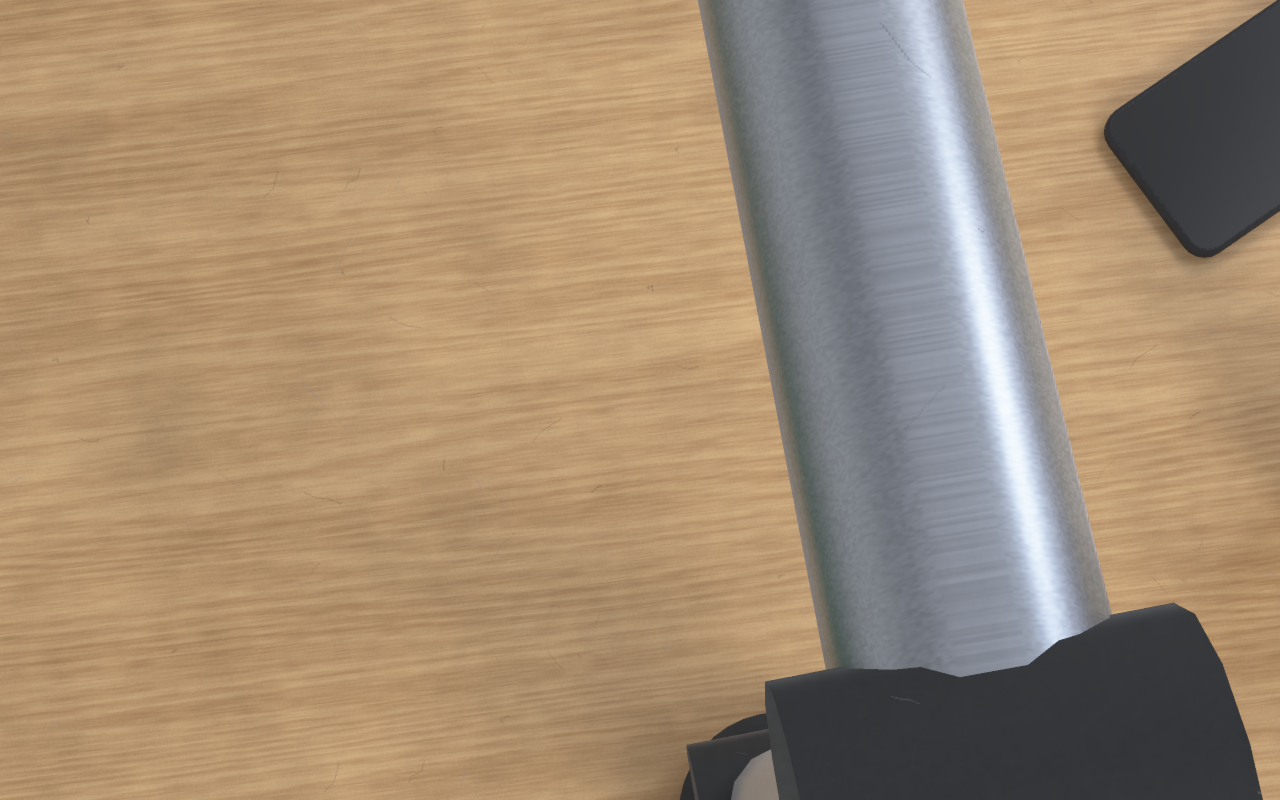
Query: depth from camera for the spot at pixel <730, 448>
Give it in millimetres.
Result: It's roughly 1059mm from the lens.
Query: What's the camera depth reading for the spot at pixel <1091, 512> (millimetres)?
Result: The camera is 1054mm from the spot at pixel <1091, 512>.
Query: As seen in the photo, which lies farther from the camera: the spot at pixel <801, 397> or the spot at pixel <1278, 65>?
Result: It's the spot at pixel <1278, 65>.
